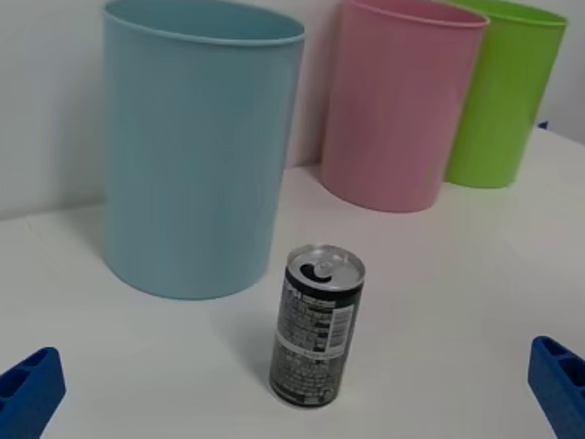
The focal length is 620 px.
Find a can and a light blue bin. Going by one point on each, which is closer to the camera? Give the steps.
Can: pixel (321, 297), depth ≈ 39.1 cm
Light blue bin: pixel (197, 121), depth ≈ 45.4 cm
Depths: 39.1 < 45.4
Closer: can
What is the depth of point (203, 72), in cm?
43.5
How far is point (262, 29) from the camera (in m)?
0.562
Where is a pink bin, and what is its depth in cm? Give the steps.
Position in the image: (400, 84)
Edges: (333, 84), (456, 119)
Apparent size = √((456 − 333)² + (119 − 84)²) = 128 px
Real size ≈ 14.5 cm
Distance from the camera = focal length × real size ÷ apparent size = 620 × 14.5 ÷ 128 = 70.2 cm
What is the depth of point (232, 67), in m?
0.438
